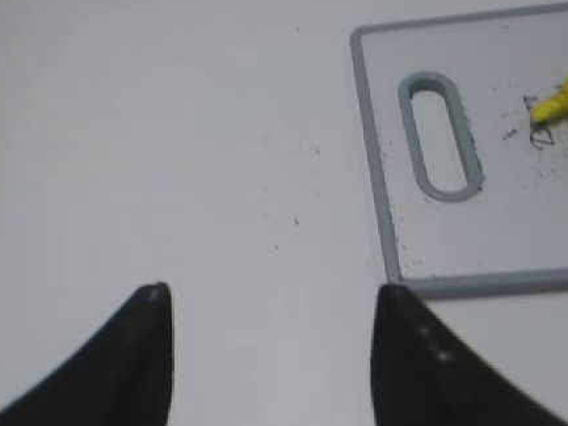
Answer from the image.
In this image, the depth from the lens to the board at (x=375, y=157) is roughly 427 mm.
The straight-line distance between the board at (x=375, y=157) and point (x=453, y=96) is 74 mm.
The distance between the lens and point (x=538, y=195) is 396 mm.
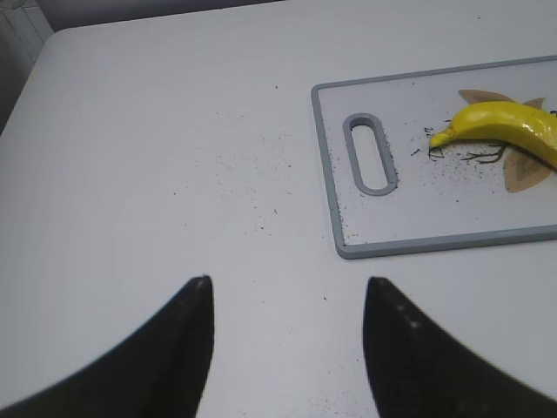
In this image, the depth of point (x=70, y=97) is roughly 541 mm.
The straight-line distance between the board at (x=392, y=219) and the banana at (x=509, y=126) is 142 mm.
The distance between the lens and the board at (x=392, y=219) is 380 mm.
